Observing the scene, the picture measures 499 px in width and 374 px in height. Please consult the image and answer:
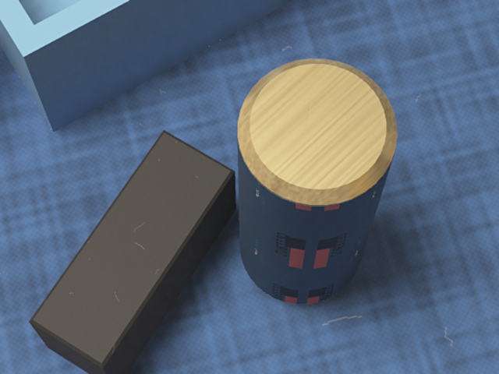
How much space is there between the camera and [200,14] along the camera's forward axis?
1.665ft

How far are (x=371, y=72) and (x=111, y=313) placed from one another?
0.175 metres

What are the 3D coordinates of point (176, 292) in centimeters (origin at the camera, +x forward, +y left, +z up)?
(48.9, 3.1, -4.5)

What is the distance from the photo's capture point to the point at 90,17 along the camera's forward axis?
0.460 m

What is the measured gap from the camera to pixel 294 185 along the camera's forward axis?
1.221ft

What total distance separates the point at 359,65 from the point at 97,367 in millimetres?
190

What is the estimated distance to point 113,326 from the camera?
17.45 inches

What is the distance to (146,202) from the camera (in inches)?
18.15

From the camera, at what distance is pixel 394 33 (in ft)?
1.778

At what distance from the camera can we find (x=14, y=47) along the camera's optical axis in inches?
18.46

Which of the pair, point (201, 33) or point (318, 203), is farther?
point (201, 33)

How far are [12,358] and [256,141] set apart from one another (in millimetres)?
174

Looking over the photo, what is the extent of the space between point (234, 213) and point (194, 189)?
5.1 centimetres

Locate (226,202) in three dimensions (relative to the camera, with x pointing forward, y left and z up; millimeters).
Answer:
(484, 10, -6)

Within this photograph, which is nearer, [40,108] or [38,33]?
[38,33]

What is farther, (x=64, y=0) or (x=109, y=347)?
(x=64, y=0)

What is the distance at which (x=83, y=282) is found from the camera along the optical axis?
1.474ft
